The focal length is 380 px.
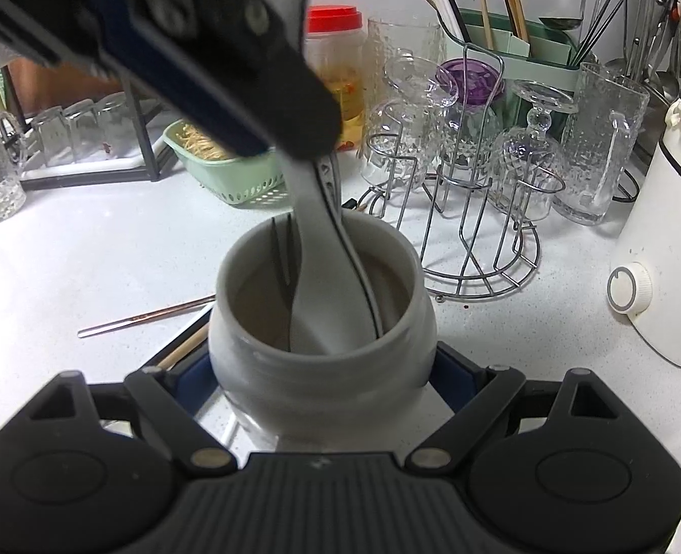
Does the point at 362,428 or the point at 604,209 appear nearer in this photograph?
the point at 362,428

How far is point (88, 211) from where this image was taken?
1.132ft

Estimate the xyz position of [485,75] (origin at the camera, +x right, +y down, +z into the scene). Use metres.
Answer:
(0.116, -0.156, 0.247)

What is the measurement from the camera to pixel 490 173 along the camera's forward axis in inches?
11.61

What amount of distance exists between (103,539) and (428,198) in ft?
1.147

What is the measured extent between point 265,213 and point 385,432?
268 millimetres

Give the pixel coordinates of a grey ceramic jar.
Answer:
[321,353]

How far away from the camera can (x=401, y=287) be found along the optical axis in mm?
119

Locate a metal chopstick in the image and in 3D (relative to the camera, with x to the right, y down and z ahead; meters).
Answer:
[145, 320], at (-0.145, 0.033, 0.250)

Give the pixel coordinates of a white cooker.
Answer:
(675, 251)

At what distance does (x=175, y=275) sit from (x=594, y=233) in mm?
401

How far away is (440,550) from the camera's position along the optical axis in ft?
0.126

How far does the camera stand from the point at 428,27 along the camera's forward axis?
0.990ft

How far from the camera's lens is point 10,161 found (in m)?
0.339

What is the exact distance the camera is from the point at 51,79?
356mm

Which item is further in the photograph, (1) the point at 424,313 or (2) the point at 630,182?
(2) the point at 630,182

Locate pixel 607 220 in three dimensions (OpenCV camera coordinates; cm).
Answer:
(29.9, -5.9, 33.6)

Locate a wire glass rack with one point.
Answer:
(473, 231)

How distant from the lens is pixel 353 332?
108mm

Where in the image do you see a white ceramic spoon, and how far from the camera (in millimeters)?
(321, 297), 107 millimeters

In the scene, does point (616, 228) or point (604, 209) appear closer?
point (604, 209)

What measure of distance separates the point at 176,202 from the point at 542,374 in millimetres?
358

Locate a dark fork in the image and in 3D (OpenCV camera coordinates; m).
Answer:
(283, 262), at (-0.019, -0.005, 0.126)
